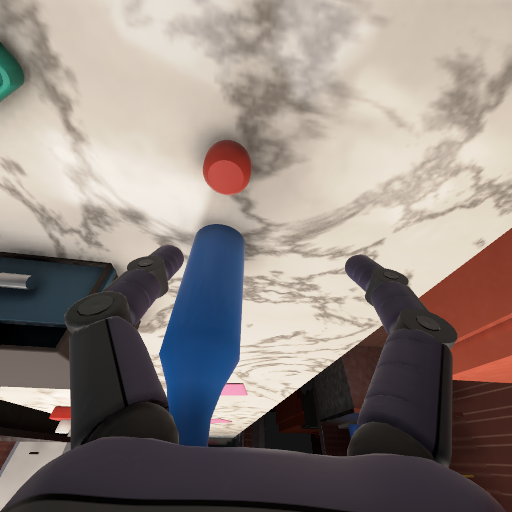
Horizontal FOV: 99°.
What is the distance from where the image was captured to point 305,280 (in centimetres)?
31.2

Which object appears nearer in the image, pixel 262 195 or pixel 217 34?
pixel 217 34

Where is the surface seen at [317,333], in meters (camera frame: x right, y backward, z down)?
(0.126, -0.445, 0.159)

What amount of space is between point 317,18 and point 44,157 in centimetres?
23.1

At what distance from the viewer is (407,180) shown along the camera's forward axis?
0.651ft

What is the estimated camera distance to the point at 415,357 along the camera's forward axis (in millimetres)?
66

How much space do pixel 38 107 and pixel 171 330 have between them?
0.624 ft

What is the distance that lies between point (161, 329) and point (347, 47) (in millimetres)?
479

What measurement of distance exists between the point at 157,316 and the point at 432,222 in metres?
0.43

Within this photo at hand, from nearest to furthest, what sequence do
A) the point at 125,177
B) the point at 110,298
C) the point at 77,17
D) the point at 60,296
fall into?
the point at 110,298
the point at 77,17
the point at 125,177
the point at 60,296

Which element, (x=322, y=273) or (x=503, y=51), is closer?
(x=503, y=51)

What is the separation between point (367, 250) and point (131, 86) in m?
0.27

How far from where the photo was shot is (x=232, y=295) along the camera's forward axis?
18.8 cm

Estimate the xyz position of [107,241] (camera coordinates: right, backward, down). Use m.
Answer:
(-0.176, -0.259, -0.017)

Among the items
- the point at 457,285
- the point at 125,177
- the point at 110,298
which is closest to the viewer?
the point at 110,298

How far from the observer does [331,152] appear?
18.1 centimetres

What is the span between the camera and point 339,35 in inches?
5.14

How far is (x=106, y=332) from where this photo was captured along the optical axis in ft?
0.23

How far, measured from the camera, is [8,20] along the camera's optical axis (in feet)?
0.42

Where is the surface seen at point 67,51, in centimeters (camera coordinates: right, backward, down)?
(-11.9, -13.7, -12.9)

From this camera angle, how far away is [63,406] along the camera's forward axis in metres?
1.14

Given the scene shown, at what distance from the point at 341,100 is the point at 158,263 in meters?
0.17

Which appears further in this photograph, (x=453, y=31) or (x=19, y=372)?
(x=19, y=372)
